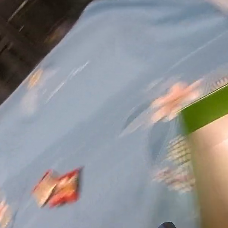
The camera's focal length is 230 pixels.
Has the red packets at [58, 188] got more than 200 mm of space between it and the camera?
Yes
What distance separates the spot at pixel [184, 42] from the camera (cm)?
Roughly 52.0 cm
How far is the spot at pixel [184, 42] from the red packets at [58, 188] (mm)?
Roughly 443 mm
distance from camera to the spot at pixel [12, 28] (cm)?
Roughly 118.2 cm
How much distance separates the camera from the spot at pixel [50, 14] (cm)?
Roughly 118.6 cm
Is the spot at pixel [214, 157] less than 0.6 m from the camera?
Yes
